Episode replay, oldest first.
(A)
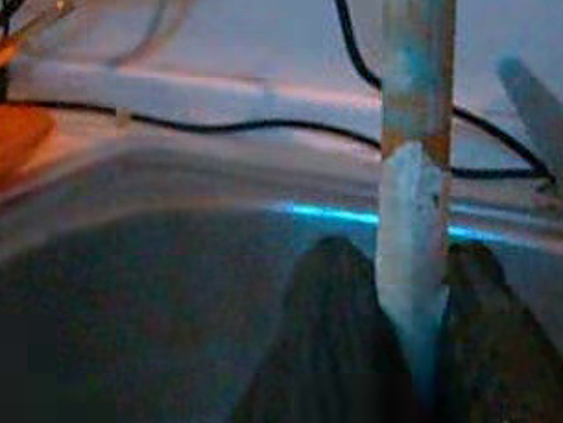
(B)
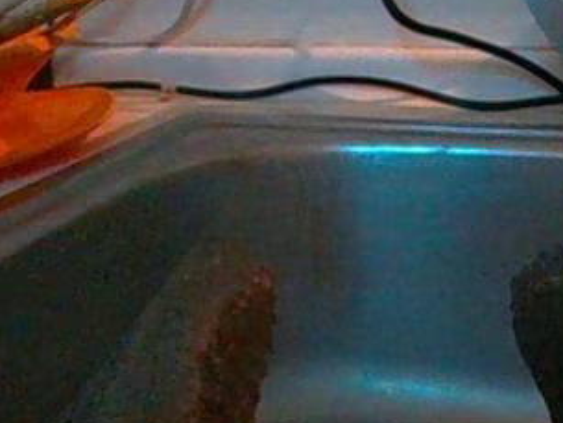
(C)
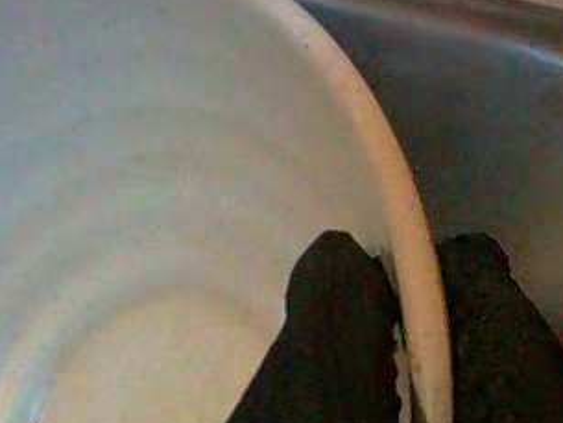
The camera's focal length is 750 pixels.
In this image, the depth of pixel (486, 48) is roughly 31.7 cm.
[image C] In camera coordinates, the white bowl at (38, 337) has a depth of 16.2 cm.
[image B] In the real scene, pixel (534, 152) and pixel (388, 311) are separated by 12.9 cm, point to point.
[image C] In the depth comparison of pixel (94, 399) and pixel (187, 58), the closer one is pixel (187, 58).
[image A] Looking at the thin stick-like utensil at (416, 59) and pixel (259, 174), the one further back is pixel (259, 174).
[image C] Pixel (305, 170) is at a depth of 11.6 cm.
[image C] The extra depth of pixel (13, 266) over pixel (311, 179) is 4.9 cm.
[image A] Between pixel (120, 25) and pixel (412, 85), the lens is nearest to pixel (412, 85).
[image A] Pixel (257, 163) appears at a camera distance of 44.7 cm.
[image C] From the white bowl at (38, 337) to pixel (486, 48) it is 23.2 cm.
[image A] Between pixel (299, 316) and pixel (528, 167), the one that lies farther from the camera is pixel (528, 167).
